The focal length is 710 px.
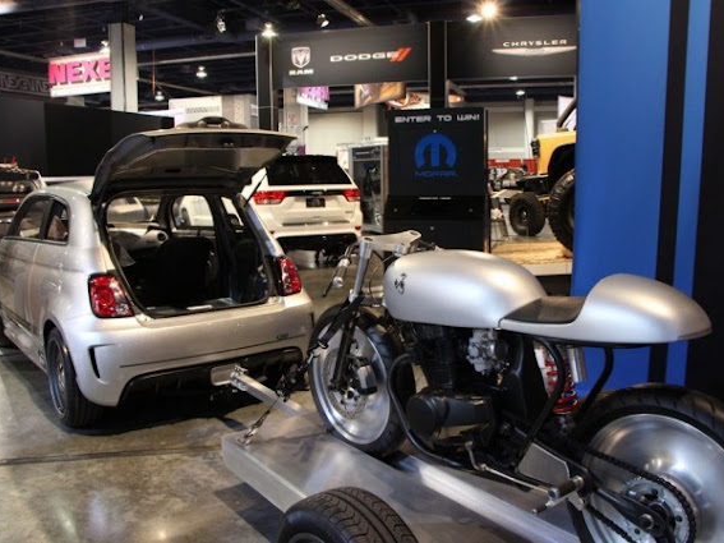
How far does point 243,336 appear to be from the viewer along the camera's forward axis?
13.2 ft

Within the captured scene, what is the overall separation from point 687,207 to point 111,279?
3.01m

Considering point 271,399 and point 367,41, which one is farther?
point 367,41

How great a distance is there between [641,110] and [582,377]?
2023 millimetres

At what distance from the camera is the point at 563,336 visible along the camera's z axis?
1919mm

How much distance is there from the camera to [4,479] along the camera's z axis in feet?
11.3

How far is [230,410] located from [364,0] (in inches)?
529

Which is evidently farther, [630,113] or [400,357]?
[630,113]

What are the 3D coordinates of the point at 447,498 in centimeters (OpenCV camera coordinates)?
(29, 78, 242)

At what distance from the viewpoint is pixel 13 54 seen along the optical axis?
69.6 feet

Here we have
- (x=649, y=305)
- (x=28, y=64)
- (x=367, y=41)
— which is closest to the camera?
(x=649, y=305)

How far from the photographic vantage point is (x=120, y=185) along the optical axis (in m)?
4.02

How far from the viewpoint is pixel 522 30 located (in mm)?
9537

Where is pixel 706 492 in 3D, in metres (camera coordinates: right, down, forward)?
(0.93, 0.59, 1.91)

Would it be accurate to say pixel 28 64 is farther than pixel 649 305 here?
Yes

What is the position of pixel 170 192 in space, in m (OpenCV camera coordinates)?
(-1.15, -0.48, 4.26)

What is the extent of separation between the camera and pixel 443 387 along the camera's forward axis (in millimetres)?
2302

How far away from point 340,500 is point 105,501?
164 cm

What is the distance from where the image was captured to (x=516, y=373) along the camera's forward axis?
2134 mm

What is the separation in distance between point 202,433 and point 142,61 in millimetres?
20862

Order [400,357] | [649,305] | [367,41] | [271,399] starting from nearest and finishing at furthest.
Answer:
[649,305] → [400,357] → [271,399] → [367,41]

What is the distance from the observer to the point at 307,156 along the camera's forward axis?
407 inches

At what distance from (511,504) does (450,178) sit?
13.2 feet
